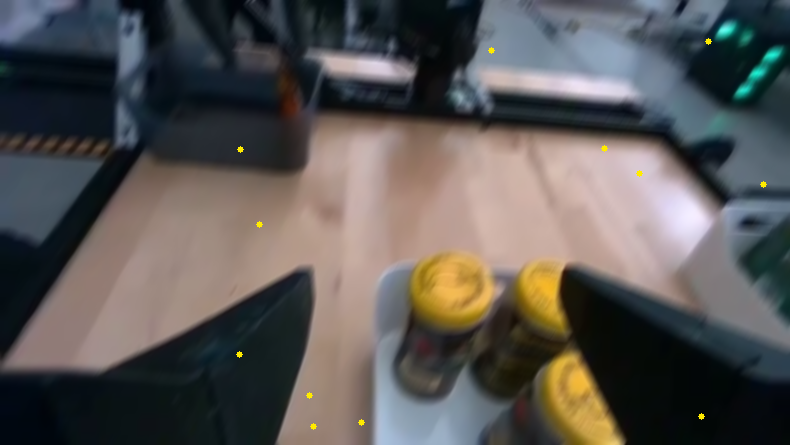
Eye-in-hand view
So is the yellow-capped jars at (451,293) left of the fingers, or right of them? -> Right.
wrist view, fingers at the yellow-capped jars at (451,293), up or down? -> I'd say down.
